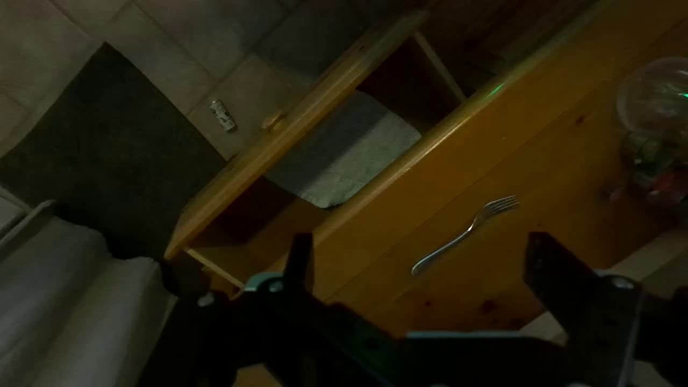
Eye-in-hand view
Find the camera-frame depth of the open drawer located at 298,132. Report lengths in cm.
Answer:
about 56.4 centimeters
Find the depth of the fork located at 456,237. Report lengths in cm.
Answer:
about 55.7 centimeters
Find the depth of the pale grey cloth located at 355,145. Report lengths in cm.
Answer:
about 73.5 centimeters
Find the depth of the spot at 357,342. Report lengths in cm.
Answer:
about 8.5 centimeters
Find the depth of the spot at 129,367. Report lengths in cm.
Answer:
about 112.1 centimeters
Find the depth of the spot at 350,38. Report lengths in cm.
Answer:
about 125.3 centimeters
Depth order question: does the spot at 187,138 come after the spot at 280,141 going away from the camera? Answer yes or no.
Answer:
yes
